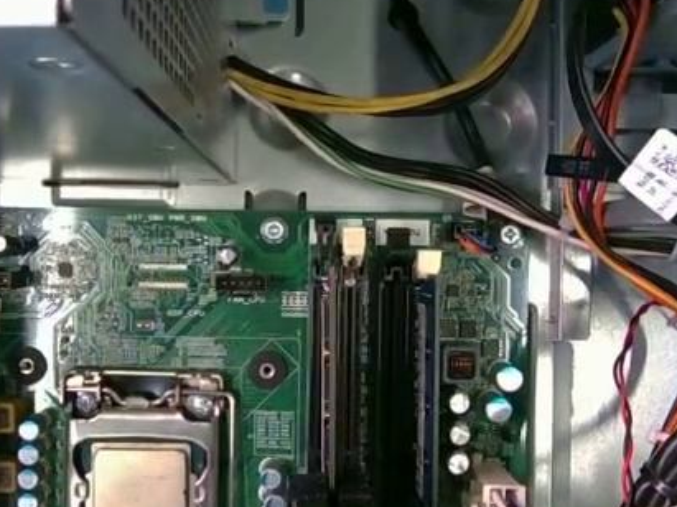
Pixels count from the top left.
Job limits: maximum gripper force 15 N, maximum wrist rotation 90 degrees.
Depth to the spot at pixel x=274, y=432, please.
7.9 in
what's the real distance the spot at pixel x=381, y=109 to the spot at pixel x=274, y=432
4.0 in
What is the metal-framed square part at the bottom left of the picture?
A CPU in its socket
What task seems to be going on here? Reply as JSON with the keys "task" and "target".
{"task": "working on the inside of an open desktop computer", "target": "computer parts"}
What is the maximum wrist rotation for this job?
90 degrees
how far apart the spot at pixel x=37, y=463 and the CPU at x=139, y=496
1.3 in
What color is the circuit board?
Green
